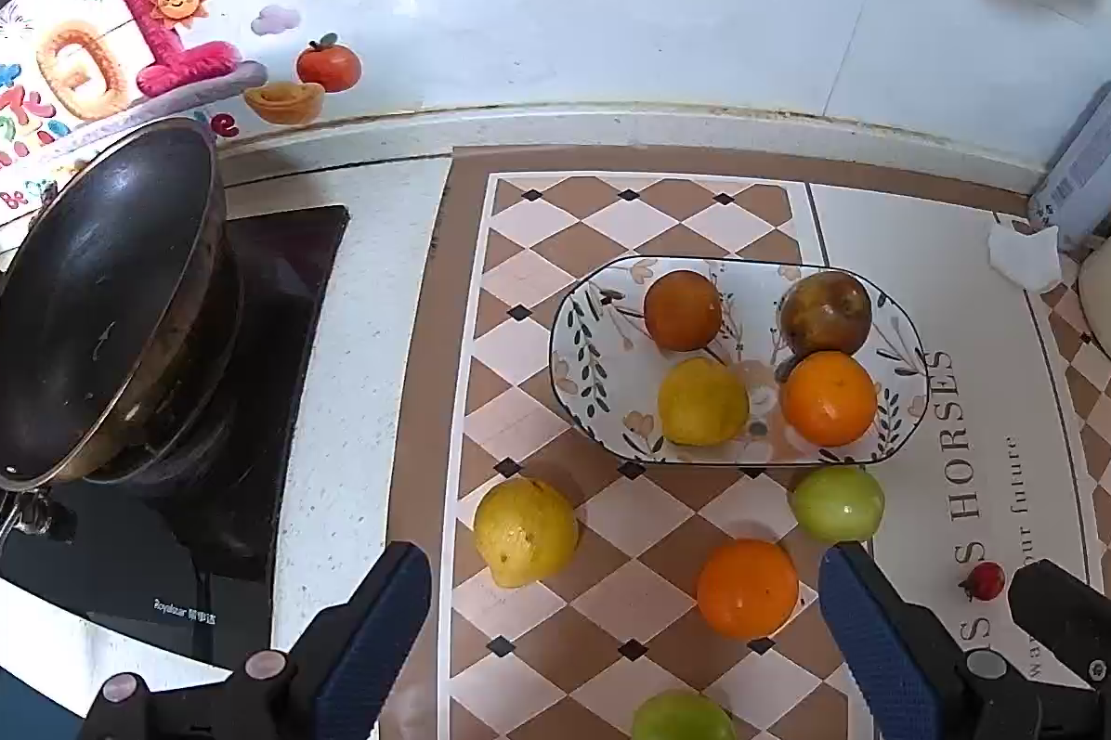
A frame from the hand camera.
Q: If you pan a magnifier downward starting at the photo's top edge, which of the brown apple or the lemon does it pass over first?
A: the brown apple
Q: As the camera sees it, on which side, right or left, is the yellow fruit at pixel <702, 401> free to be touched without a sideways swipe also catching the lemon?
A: right
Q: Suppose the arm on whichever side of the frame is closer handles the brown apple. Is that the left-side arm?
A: no
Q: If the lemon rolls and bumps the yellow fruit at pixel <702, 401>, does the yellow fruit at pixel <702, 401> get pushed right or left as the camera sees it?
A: right
